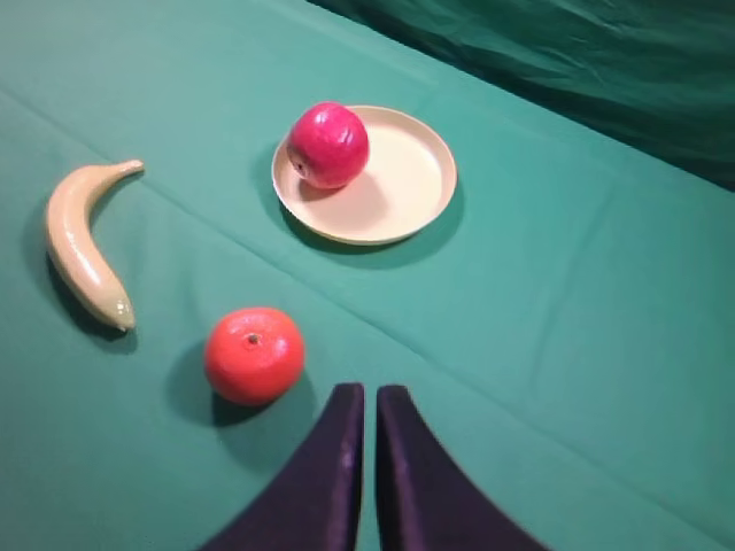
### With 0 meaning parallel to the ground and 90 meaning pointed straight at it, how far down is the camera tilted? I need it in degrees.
Approx. 57 deg.

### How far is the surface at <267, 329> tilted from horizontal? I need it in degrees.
Approx. 15 deg.

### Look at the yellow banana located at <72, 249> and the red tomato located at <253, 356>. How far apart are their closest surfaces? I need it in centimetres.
Approx. 8 cm.

